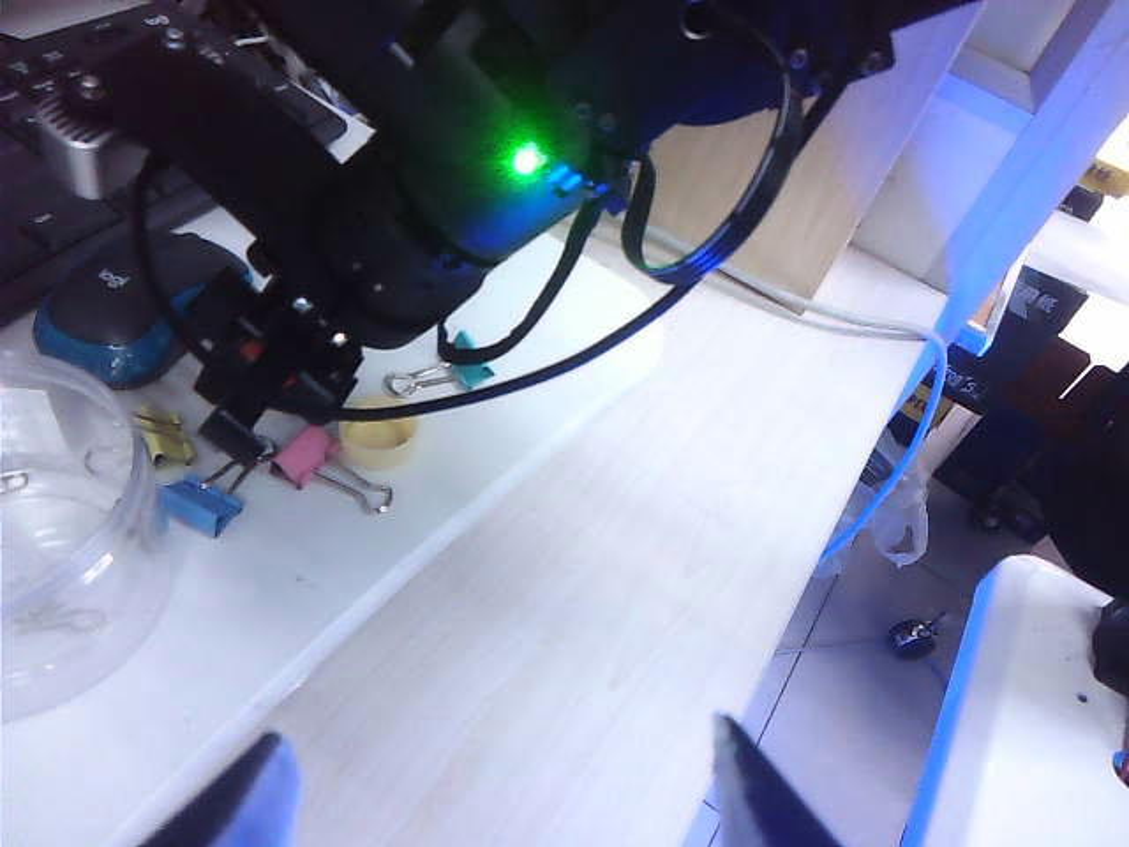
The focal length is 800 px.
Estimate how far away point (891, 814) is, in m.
1.16
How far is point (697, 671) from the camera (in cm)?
38.4
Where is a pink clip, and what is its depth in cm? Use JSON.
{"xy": [300, 459], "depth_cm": 32.9}
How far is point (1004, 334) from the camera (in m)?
1.25
